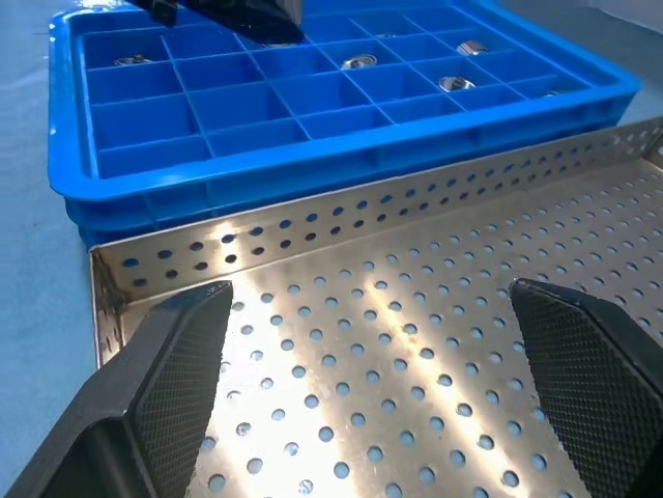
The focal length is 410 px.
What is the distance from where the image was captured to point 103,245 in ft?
0.589

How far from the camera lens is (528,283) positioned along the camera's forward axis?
0.308ft

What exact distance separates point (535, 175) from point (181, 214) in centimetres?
24.1

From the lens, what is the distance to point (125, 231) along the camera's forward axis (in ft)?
0.645

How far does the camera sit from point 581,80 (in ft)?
1.060

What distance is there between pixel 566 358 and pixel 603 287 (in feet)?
0.680

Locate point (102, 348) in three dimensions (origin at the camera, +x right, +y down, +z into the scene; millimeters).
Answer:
(-88, 39, 161)

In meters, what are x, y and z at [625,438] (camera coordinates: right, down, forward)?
(0.048, 0.030, 0.064)

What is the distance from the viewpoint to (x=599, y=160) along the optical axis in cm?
31.2

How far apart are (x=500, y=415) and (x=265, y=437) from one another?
0.349 ft

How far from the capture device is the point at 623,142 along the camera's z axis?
307 mm

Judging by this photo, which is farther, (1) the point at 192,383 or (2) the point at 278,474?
(2) the point at 278,474

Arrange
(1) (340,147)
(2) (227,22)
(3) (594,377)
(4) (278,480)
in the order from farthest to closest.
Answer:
(2) (227,22) → (1) (340,147) → (4) (278,480) → (3) (594,377)

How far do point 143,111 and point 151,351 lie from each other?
0.241 m

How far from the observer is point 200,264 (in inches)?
8.26

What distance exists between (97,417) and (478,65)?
37.6cm

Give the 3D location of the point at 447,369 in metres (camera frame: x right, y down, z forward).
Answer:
(0.060, 0.059, 0.198)

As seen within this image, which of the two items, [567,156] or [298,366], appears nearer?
[298,366]

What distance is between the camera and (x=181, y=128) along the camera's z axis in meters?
0.282

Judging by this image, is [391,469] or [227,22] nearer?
[391,469]

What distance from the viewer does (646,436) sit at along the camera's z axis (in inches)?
2.36

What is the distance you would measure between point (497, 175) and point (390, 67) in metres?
0.131

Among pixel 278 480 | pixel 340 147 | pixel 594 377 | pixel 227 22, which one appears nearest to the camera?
pixel 594 377
